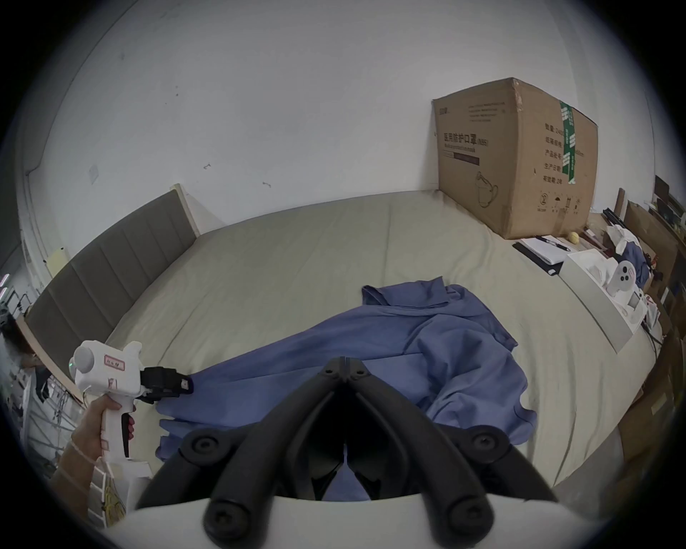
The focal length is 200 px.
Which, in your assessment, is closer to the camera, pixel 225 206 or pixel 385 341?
pixel 385 341

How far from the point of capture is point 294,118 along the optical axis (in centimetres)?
78.6

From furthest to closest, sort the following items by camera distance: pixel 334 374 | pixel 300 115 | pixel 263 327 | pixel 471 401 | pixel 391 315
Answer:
pixel 300 115 > pixel 263 327 > pixel 391 315 > pixel 471 401 > pixel 334 374

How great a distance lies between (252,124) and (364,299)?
3.391 ft

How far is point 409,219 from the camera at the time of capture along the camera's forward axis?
682 mm

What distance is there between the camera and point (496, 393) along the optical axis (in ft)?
0.57

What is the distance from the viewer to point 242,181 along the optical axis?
0.97 meters

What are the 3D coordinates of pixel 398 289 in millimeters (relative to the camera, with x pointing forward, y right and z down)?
(384, 109, 28)

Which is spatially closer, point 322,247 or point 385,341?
point 385,341

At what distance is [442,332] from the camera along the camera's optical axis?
0.27 m

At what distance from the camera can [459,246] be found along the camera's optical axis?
0.50 meters

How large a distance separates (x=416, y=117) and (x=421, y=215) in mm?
572

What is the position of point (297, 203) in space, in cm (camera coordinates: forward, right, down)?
(105.8, -24.7, -39.1)

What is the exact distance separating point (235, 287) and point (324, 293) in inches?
10.76

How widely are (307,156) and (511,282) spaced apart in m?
1.00

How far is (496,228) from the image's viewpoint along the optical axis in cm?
53.5

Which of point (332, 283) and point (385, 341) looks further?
point (332, 283)

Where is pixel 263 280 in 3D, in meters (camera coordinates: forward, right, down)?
(0.520, -0.212, 0.014)

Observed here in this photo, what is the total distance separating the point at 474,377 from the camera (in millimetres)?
193

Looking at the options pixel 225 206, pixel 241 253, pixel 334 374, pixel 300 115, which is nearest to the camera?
pixel 334 374

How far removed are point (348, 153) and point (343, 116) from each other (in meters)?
0.19

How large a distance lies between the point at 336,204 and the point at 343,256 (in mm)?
500

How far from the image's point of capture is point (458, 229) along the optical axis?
1.891ft
